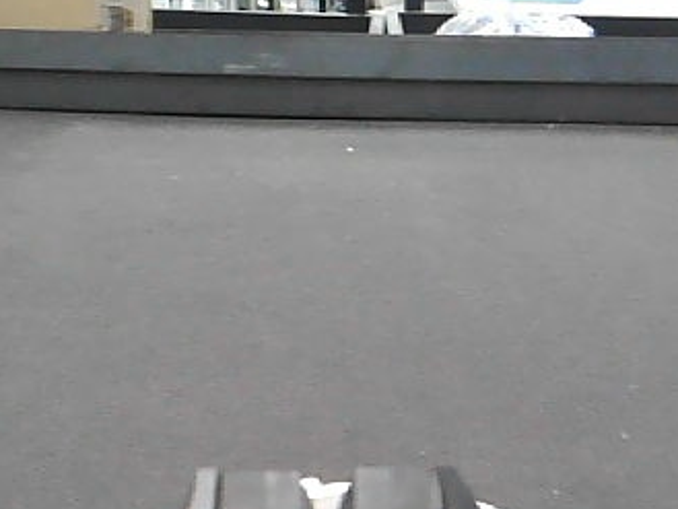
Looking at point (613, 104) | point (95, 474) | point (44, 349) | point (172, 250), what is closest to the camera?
point (95, 474)

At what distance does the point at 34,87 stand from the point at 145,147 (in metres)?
0.188

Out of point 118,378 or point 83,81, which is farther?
point 83,81

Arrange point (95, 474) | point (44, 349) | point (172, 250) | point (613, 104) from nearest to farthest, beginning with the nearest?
1. point (95, 474)
2. point (44, 349)
3. point (172, 250)
4. point (613, 104)

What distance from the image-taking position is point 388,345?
0.520 metres

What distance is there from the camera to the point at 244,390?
1.546 feet

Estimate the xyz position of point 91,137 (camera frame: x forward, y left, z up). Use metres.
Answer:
(0.886, 0.216, 0.103)

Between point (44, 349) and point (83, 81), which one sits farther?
point (83, 81)

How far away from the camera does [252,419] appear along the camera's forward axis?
447mm

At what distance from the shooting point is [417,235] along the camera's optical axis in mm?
671

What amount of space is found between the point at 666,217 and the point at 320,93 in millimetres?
379

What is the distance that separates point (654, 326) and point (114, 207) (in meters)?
0.374

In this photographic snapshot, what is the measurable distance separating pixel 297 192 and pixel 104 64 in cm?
31.4

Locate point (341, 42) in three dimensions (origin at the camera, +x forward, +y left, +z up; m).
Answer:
(0.959, -0.002, 0.200)

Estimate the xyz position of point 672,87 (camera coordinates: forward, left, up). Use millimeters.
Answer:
(960, -311, 156)

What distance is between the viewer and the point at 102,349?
0.508m

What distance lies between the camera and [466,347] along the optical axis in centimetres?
52.0

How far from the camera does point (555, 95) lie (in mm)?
964

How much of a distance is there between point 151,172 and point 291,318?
0.293 m

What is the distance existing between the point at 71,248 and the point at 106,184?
0.134m

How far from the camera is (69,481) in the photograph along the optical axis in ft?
1.304

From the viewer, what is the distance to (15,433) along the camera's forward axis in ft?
1.410

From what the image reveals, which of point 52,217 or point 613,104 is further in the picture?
point 613,104
